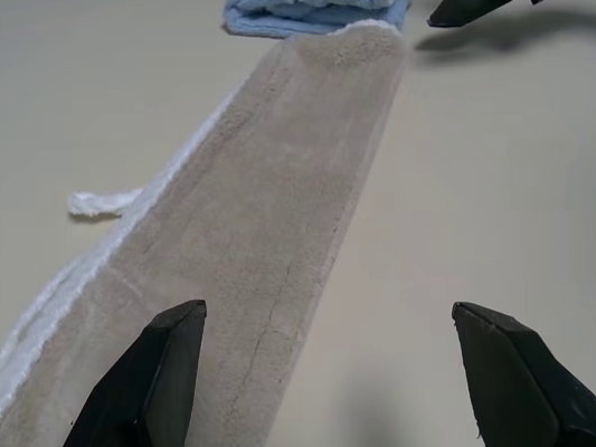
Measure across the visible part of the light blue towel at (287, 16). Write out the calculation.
Physical size ≈ 17.2 cm
Opposite edges: (224, 16), (404, 16)
Size in pixels = 404 - 224 = 180 px
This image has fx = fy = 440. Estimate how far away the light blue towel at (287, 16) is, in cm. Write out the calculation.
Depth = focal length * physical size / size in pixels = 440 * 17.2 / 180 = 42.0 cm
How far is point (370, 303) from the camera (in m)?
0.22
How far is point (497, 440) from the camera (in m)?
0.09
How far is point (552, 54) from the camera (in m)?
0.38
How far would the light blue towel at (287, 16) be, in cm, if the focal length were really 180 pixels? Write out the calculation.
Depth = focal length * physical size / size in pixels = 180 * 17.2 / 180 = 17.2 cm
